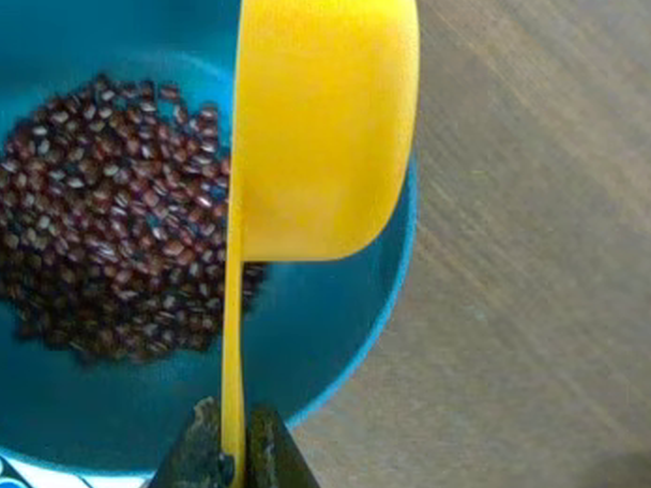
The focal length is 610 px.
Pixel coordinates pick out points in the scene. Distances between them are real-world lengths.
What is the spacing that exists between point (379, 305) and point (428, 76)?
0.173 metres

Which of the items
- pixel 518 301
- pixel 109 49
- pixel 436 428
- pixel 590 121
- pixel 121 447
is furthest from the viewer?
pixel 590 121

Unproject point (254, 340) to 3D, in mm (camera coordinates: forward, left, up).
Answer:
(223, 27, -35)

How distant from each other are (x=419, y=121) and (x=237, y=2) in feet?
0.446

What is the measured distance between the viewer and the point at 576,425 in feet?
1.047

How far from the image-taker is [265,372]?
8.02 inches

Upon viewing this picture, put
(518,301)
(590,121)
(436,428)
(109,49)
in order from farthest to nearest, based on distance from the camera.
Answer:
(590,121) > (518,301) > (436,428) > (109,49)

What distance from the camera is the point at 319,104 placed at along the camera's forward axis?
10.1 centimetres

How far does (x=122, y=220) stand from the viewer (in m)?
0.220

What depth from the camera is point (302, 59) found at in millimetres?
99

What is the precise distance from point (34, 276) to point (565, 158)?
27.1 centimetres

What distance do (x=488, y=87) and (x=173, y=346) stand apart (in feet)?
0.707

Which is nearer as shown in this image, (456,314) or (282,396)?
(282,396)

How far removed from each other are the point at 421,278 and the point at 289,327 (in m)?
0.105

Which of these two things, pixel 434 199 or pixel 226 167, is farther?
pixel 434 199

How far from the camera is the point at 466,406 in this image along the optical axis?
302 millimetres

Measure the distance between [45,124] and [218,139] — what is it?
0.066 metres

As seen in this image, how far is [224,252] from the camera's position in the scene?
0.230 m

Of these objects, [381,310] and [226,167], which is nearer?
[381,310]

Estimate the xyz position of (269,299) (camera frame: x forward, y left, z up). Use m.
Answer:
(0.233, 0.022, -0.021)

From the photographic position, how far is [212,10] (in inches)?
8.27

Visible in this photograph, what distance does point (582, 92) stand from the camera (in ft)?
1.146

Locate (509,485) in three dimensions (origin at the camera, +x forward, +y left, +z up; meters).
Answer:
(0.304, -0.084, -0.112)
